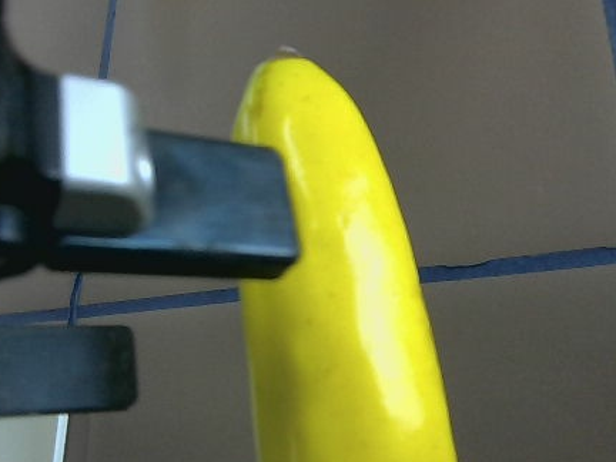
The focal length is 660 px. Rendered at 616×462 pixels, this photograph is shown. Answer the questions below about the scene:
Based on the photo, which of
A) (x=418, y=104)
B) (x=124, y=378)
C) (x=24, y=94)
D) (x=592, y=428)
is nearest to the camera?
(x=24, y=94)

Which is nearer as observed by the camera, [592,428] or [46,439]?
[592,428]

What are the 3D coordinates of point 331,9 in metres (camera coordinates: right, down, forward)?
(0.017, -0.162, 0.481)

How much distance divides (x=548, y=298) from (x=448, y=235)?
0.067m

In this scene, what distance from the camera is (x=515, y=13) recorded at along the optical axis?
414 mm

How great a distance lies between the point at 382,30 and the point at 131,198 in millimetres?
400

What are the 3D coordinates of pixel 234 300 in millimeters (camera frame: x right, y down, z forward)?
(-49, 46, 443)

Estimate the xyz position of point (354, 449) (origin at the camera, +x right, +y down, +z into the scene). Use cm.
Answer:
(0.8, 3.9, 11.7)

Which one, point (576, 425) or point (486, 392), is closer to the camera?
point (576, 425)

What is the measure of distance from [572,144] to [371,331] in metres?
0.295

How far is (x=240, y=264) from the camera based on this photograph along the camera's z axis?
101 millimetres

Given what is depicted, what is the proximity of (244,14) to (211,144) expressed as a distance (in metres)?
0.443

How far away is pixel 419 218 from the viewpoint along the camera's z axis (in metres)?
0.401

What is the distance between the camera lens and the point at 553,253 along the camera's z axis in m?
0.360

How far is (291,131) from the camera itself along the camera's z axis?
0.135m

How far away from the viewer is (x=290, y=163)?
132 millimetres

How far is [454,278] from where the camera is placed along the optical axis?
1.248 feet

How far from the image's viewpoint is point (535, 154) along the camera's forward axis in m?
0.381

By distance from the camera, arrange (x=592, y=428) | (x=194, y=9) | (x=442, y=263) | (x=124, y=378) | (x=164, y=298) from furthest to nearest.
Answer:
(x=194, y=9)
(x=164, y=298)
(x=442, y=263)
(x=592, y=428)
(x=124, y=378)

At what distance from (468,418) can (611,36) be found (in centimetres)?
23.3

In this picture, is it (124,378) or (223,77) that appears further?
(223,77)

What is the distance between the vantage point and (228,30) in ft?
1.711

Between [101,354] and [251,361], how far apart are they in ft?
0.169
